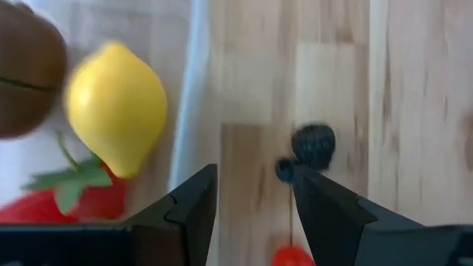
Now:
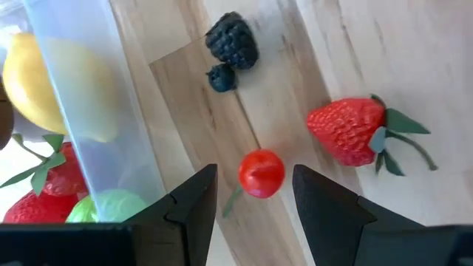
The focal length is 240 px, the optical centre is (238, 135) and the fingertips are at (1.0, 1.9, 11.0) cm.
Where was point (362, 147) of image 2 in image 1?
out of view
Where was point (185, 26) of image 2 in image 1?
[271, 107]
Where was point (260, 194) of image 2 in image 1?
out of view
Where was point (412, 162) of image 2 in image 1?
out of view
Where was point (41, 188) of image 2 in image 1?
[69, 209]
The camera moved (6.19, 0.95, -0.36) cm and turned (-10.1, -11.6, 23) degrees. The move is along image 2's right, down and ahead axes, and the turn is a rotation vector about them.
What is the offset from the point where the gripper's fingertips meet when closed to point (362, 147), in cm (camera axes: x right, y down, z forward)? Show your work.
Match in image 1: out of view, so can't triangulate
Estimated depth ≈ 9.8 cm
Right of the camera = (x − centre x) × depth ÷ focal length = (362 − 238) × 9.8 ÷ 240 = 5.1 cm
Down from the camera = (y − centre y) × depth ÷ focal length = (147 − 135) × 9.8 ÷ 240 = 0.5 cm
From the fingertips = (right, down, depth) − fingertips = (5.1, 0.5, 9.8) − (1.0, 1.9, 11.0) = (4.1, -1.4, -1.2) cm
Would the fingertips close on that exact spot? maybe
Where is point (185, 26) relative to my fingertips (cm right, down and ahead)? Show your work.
Match in image 1: (271, 107)
Lens distortion: small
Without the rotation = (271, 107) rotated by (10.1, 11.6, -23) degrees = (300, 39)
Parallax in x = 300 − 185 = 115 px
Pixels from centre = 300 − 238 = 62 px
Depth = (focal length × move right − pixels from centre × move ahead) ÷ parallax = (240 × 6.19 − 62 × (-0.36)) ÷ 115 = (1485.6 − (-22.32)) ÷ 115 = 1507.92 ÷ 115 = 13.1 cm
Right of the camera = (x − centre x) × depth ÷ focal length = (185 − 238) × 13.1 ÷ 240 = -2.9 cm
Down from the camera = (y − centre y) × depth ÷ focal length = (26 − 135) × 13.1 ÷ 240 = -5.9 cm
From the fingertips = (right, down, depth) − fingertips = (-2.9, -5.9, 13.1) − (1.0, 1.9, 11.0) = (-3.9, -7.8, 2.1) cm
Would the fingertips close on that exact spot? no
